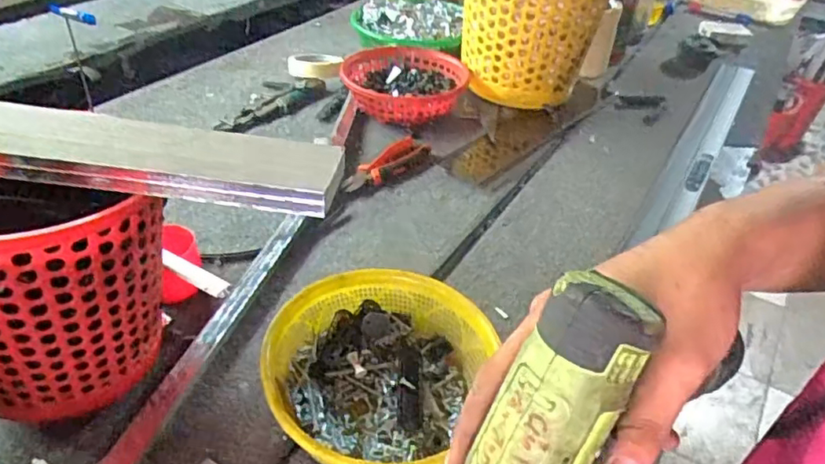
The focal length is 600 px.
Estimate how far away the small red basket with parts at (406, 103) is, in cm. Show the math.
Opposite edges: (339, 71), (466, 89)
Physical span parallel to the image plane ≈ 19.7 cm
Span in pixels = sqrt((466 - 339)^2 + (89 - 71)^2) = 128 px
Depth = focal length * physical span / span in pixels = 600 * 19.7 / 128 = 92.3 cm
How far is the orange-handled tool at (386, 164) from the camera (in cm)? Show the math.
Opposite edges: (343, 190), (425, 143)
Physical span parallel to the image plane ≈ 12.6 cm
Span in pixels = sqrt((425 - 343)^2 + (190 - 143)^2) = 95 px
Depth = focal length * physical span / span in pixels = 600 * 12.6 / 95 = 79.6 cm
